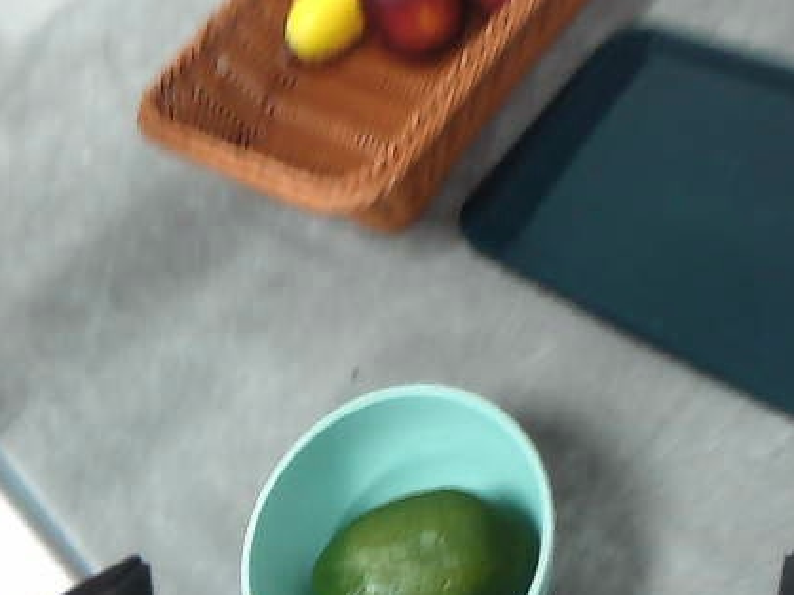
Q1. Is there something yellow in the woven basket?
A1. Yes, there is a yellow item in the basket.

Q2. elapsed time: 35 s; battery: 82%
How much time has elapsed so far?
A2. 35 seconds have elapsed so far.

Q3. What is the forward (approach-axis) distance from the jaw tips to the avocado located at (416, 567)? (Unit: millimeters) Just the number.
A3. 152

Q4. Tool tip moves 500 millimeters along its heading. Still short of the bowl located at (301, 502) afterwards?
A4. no

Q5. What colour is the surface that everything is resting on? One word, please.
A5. Grey

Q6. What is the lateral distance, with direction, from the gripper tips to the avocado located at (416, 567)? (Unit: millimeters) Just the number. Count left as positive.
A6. +18

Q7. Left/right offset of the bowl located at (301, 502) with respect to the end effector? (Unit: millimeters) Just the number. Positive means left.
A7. +66

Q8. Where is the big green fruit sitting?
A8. Inside the turquoise bowl

